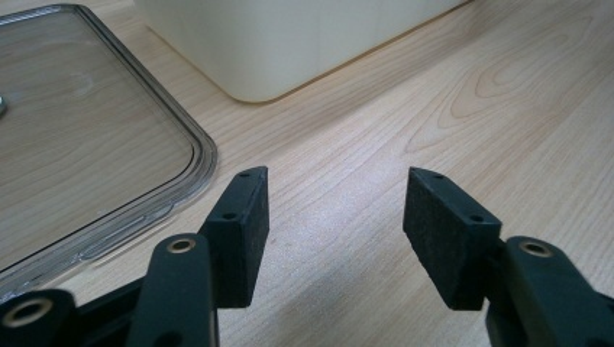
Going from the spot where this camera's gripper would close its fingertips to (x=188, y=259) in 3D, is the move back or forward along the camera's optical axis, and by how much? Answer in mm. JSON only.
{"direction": "back", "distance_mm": 50}

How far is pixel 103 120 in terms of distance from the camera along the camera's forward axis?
197 millimetres

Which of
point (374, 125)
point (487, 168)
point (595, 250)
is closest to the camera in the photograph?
point (595, 250)

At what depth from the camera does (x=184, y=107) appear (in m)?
0.204

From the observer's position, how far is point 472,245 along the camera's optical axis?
0.224ft

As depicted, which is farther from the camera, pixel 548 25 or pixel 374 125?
pixel 548 25

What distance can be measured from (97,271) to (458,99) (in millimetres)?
221

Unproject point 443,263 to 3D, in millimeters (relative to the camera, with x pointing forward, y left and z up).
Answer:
(78, -34, -22)

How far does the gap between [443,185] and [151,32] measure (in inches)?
11.26

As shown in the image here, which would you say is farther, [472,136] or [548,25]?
[548,25]

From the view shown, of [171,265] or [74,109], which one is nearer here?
[171,265]

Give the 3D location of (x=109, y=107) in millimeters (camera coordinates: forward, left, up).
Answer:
(205, 130, 44)

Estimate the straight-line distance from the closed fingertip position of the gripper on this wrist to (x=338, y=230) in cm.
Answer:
3.7

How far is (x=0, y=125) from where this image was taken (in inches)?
7.69

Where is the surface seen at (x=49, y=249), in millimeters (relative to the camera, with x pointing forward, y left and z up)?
(138, 114, -34)

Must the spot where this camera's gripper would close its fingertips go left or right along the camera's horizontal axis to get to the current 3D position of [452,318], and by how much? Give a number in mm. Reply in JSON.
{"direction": "right", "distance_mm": 46}

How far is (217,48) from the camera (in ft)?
0.588

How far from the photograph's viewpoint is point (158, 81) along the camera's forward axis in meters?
0.224

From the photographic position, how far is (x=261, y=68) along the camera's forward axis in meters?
0.182

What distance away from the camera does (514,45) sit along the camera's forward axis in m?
0.247

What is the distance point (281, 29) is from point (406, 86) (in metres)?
0.095

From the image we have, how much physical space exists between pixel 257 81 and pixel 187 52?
74 mm

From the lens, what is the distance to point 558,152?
172mm

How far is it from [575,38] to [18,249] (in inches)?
15.42

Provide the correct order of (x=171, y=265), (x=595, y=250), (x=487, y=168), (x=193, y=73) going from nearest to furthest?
(x=171, y=265) → (x=595, y=250) → (x=487, y=168) → (x=193, y=73)

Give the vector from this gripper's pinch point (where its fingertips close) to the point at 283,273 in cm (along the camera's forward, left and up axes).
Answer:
(1.8, 2.0, -3.5)

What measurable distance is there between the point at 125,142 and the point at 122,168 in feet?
0.070
